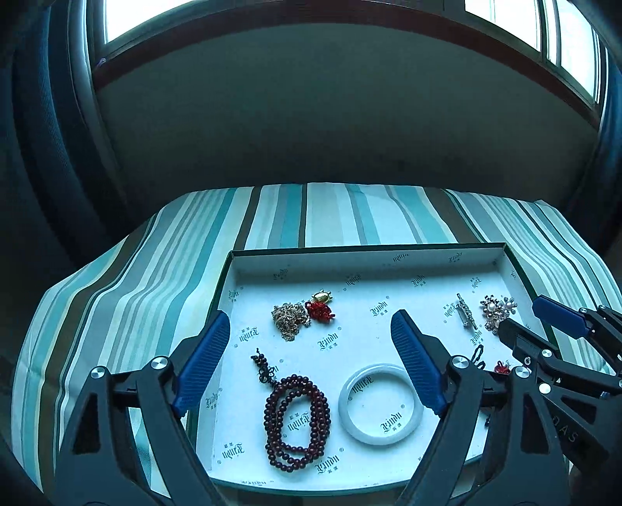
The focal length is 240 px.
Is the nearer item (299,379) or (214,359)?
(214,359)

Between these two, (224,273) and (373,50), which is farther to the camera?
(373,50)

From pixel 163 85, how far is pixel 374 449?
78.4 cm

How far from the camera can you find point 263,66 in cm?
42.8

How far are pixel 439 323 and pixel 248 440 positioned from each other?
201 millimetres

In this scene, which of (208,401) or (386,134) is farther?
(386,134)

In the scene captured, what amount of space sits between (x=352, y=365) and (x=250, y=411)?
0.09 meters

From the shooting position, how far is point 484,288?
8.92 inches

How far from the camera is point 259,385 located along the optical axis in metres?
0.17

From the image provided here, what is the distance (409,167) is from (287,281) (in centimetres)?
56.6

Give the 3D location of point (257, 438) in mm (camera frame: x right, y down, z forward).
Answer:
(-41, 143, 140)

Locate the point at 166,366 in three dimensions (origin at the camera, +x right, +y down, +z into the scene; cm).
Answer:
(-5.1, 4.0, 6.5)

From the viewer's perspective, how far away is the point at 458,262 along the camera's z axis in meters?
0.25

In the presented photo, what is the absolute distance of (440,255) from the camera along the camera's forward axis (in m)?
0.24

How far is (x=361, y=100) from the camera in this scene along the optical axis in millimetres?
495

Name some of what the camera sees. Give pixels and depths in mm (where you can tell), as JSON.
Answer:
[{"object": "striped cloth", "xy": [156, 280], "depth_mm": 274}, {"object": "crystal bar clip", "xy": [465, 311], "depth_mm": 201}, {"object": "pearl flower brooch", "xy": [496, 310], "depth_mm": 191}, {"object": "shallow white tray", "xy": [366, 260], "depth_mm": 243}, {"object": "white bangle", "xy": [379, 403]}, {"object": "gold chain", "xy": [290, 317]}]

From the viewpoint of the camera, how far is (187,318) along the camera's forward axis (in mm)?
220

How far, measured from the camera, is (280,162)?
0.62 meters
